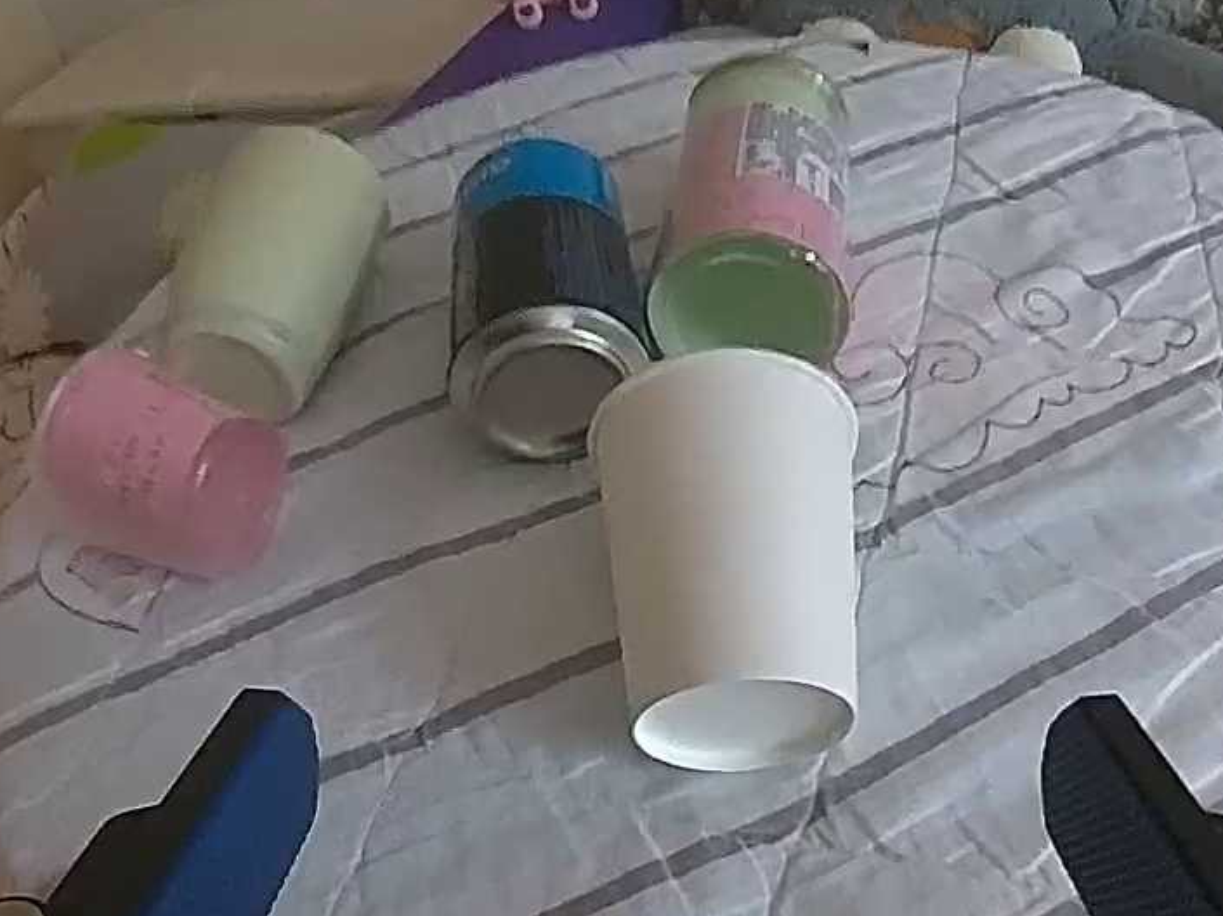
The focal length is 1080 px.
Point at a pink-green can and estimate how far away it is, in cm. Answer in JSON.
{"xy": [757, 236], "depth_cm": 32.6}
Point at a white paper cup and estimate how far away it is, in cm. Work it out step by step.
Location: (727, 455)
Opposite edges: (722, 349), (726, 769)
Size in pixels = √((726 − 722)² + (769 − 349)²) = 420 px
Real size ≈ 10.6 cm
Distance = focal length × real size / size in pixels = 1080 × 10.6 / 420 = 27.3 cm
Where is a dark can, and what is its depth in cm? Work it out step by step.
Location: (543, 268)
Opposite edges: (453, 294), (642, 302)
Size in pixels = √((642 − 453)² + (302 − 294)²) = 189 px
Real size ≈ 6.0 cm
Distance = focal length × real size / size in pixels = 1080 × 6.0 / 189 = 34.3 cm
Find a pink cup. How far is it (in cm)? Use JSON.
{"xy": [150, 464], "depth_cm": 30.1}
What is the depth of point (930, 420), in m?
0.339
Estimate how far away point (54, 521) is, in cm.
35.7
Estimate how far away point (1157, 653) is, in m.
0.261
